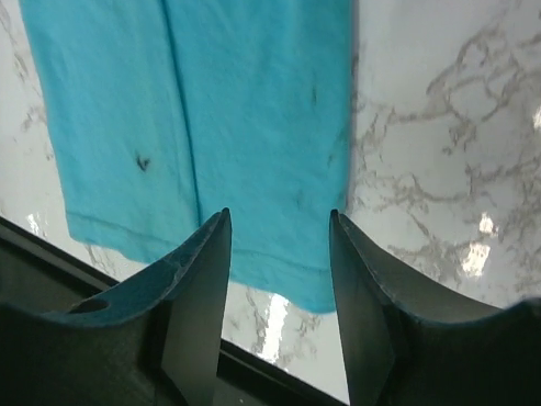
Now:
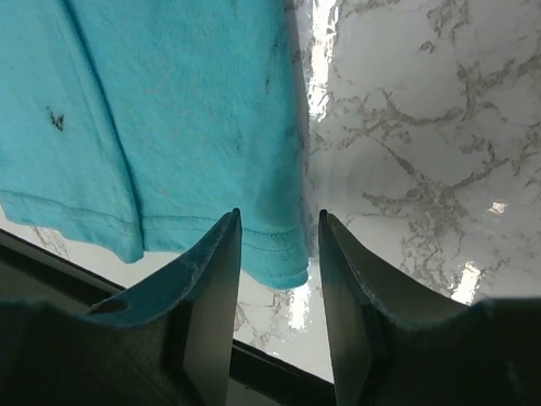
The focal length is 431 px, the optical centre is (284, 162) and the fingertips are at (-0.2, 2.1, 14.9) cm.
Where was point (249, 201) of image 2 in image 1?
[302, 244]
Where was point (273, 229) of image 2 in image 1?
[319, 266]
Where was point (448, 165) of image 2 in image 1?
[453, 231]
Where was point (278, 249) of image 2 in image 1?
[320, 282]
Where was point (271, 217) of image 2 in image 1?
[319, 257]
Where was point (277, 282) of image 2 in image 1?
[313, 308]
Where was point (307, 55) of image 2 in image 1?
[361, 143]
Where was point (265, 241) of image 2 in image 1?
[311, 274]
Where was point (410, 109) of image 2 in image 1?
[430, 189]
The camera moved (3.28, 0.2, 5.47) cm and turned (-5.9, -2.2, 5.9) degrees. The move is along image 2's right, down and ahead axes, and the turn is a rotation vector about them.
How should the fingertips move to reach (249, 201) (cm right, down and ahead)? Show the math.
In image 1: (302, 244)
Lens distortion: small
Corrected for the turn = (302, 244) rotated by (5.9, 2.2, -5.9) degrees = (324, 196)
Parallax in x = 324 - 249 = 75 px
Pixels from centre = 324 - 284 = 40 px
Depth = (focal length · move right - pixels from centre · move ahead) / parallax = (431 · 3.28 - 40 · 5.47) / 75 = (1413.68 - 218.8) / 75 = 1194.88 / 75 = 15.9 cm
Right of the camera = (x - centre x) · depth / focal length = (249 - 284) · 15.9 / 431 = -1.3 cm
Down from the camera = (y - centre y) · depth / focal length = (201 - 162) · 15.9 / 431 = 1.4 cm
From the fingertips = (right, down, depth) - fingertips = (-1.3, 1.4, 15.9) - (-0.2, 2.1, 14.9) = (-1.1, -0.7, 1.0) cm
Between the fingers? maybe
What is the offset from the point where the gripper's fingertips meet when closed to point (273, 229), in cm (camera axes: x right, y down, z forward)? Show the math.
In image 1: (319, 266)
Lens distortion: small
Corrected for the turn = (319, 266) rotated by (5.9, 2.2, -5.9) degrees = (343, 216)
Parallax in x = 343 - 273 = 70 px
Pixels from centre = 343 - 284 = 59 px
Depth = (focal length · move right - pixels from centre · move ahead) / parallax = (431 · 3.28 - 59 · 5.47) / 70 = (1413.68 - 322.73) / 70 = 1090.95 / 70 = 15.6 cm
Right of the camera = (x - centre x) · depth / focal length = (273 - 284) · 15.6 / 431 = -0.4 cm
Down from the camera = (y - centre y) · depth / focal length = (229 - 162) · 15.6 / 431 = 2.4 cm
From the fingertips = (right, down, depth) - fingertips = (-0.4, 2.4, 15.6) - (-0.2, 2.1, 14.9) = (-0.2, 0.3, 0.7) cm
Between the fingers? yes
